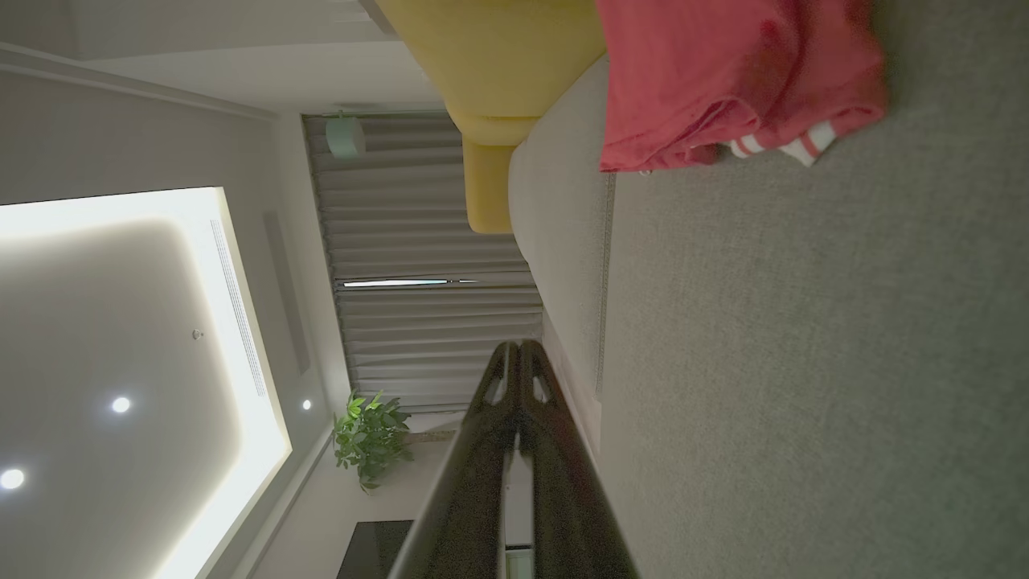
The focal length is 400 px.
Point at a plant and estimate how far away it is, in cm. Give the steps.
Pixel: (370, 433)
Opposite edges: (368, 403), (376, 487)
Span in pixels = sqrt((376 - 368)^2 + (487 - 403)^2) = 84 px
Physical span: about 70.9 cm
Distance = focal length * physical span / span in pixels = 400 * 70.9 / 84 = 337.6 cm
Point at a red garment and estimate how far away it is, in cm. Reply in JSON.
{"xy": [737, 71], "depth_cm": 12.5}
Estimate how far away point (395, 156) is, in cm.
335.0
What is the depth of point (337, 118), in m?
2.782
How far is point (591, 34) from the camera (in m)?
0.532
